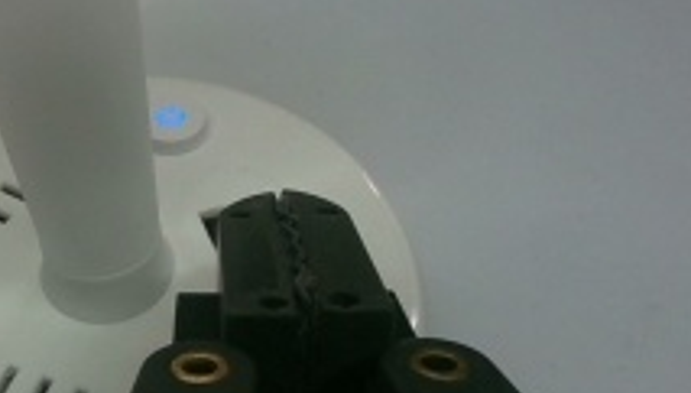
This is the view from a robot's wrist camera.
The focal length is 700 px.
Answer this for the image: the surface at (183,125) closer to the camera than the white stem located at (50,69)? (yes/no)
No.
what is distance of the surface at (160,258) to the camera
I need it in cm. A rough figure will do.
About 12 cm from the camera.
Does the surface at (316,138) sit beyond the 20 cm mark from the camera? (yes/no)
No.
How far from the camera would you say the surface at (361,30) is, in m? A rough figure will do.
Its depth is about 0.23 m.
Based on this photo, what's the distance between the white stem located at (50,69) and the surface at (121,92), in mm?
Estimated: 11 mm.
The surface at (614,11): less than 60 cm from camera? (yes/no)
Yes.
